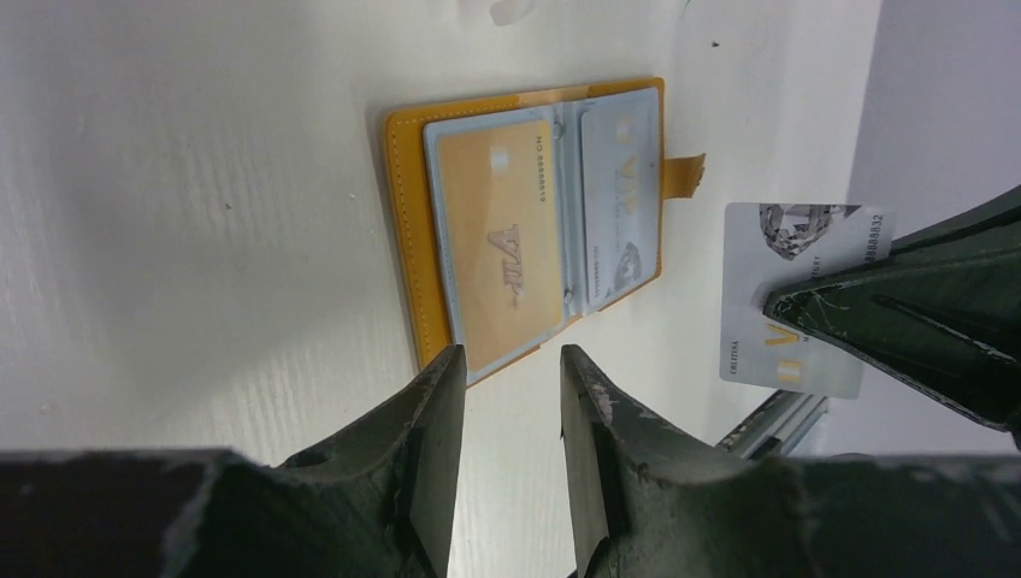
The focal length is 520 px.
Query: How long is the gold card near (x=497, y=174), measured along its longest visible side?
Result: ~3.5 in
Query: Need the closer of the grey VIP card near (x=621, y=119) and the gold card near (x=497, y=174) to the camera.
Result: the gold card
